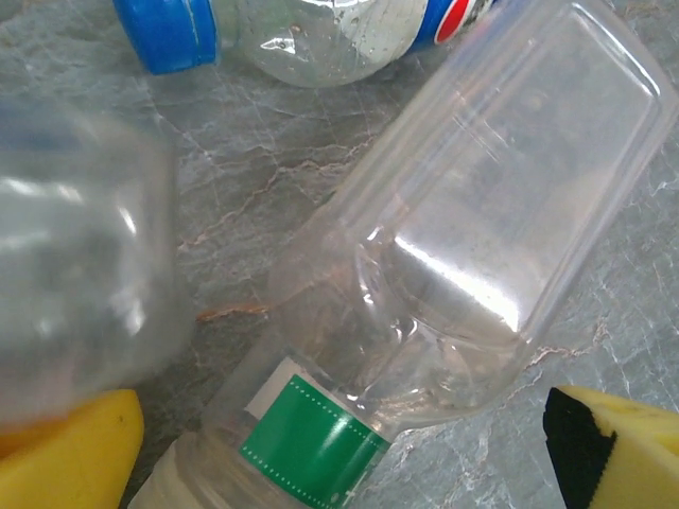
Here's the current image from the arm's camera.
Drawing a vertical divider line midway between the bottle seen at 312,29 and the blue label seen at 447,16, which side of it is the bottle seen at 312,29 on, right or left?
Left
Which way should the blue label seen at 447,16 slide to get farther from the centre of the photo, left or right?
Right
